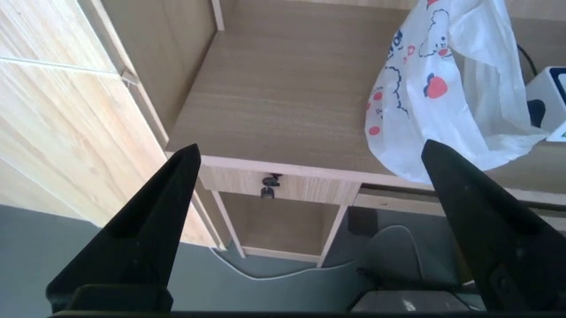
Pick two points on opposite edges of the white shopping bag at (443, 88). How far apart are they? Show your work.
True size ≈ 25.0 cm
Edges: (366, 114), (519, 63)
Size in pixels = √((519 − 366)² + (114 − 63)²) = 161 px
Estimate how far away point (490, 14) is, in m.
0.458
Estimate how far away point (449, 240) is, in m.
1.112
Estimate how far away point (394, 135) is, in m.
0.409
